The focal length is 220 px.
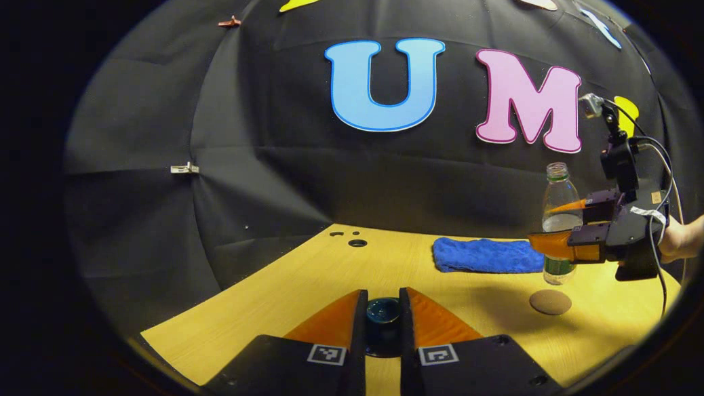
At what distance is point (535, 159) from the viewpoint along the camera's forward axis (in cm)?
42.0

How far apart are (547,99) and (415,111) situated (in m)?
0.387

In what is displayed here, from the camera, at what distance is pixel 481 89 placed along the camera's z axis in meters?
0.410

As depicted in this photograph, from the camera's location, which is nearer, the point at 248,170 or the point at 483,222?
the point at 483,222

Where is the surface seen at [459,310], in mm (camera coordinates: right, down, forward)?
(179, 225, 295)

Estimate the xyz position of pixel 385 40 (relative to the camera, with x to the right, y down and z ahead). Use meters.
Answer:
(0.074, -0.487, 0.438)

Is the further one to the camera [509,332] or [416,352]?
[509,332]

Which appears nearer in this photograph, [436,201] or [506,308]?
[506,308]

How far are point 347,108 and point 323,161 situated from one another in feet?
0.644

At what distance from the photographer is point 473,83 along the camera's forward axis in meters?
0.412

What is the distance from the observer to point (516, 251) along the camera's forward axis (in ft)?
1.382

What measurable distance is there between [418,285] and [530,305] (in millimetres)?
241

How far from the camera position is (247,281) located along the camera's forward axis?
1.275 ft

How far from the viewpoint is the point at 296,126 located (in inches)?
24.44

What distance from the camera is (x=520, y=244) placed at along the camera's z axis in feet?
1.481

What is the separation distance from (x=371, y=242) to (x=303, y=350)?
576mm

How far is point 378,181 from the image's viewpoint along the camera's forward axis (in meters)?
0.617

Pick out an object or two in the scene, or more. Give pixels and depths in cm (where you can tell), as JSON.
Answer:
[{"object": "round brown coaster", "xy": [550, 302]}, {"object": "dark teal teacup lid", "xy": [383, 315], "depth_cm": 11.2}, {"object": "bottle", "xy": [558, 215]}, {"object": "table", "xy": [270, 310], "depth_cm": 30.6}, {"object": "folded blue towel", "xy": [487, 255], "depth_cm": 43.8}]
